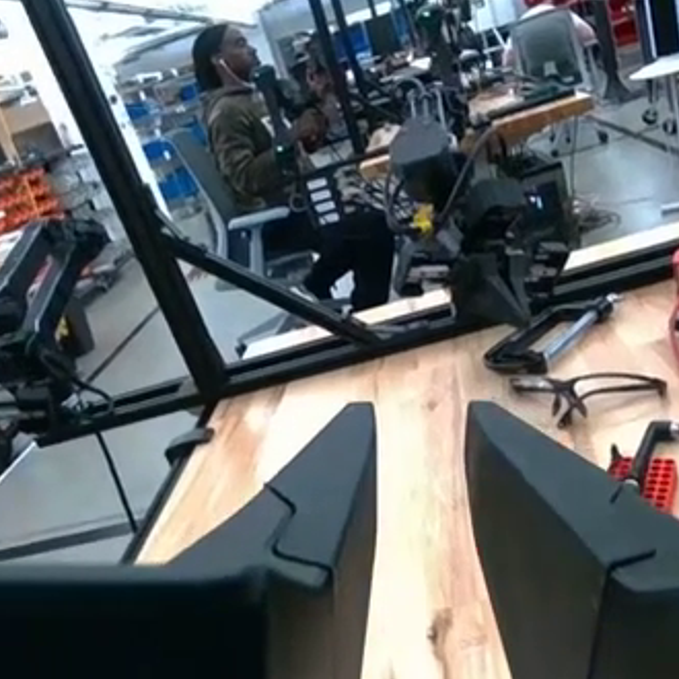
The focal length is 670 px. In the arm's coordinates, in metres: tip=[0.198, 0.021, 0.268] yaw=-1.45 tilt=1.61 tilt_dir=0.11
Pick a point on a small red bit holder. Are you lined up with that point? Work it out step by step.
Small red bit holder: pixel (663, 478)
Going straight down, the gripper lands: below the picture
Gap right in the picture ≈ 0.130 m
Gap up in the picture ≈ 0.309 m
Picture right, in the arm's axes = (cos(yaw), sin(yaw)) = (cos(-1.45), sin(-1.45)) = (0.121, -0.993)
Picture up, in the arm's axes = (-sin(yaw), cos(yaw)) = (0.993, 0.121)
Move = gap right * picture right + gap up * picture up = 0.130 * (0.121, -0.993) + 0.309 * (0.993, 0.121) = (0.323, -0.092) m
Goal = tip + move = (0.198, 0.021) + (0.323, -0.092) = (0.521, -0.071) m
Length of the move = sqrt(0.323^2 + (-0.092)^2) = 0.336 m
Lined up (within 0.02 m)? 0.336 >= 0.02, so no
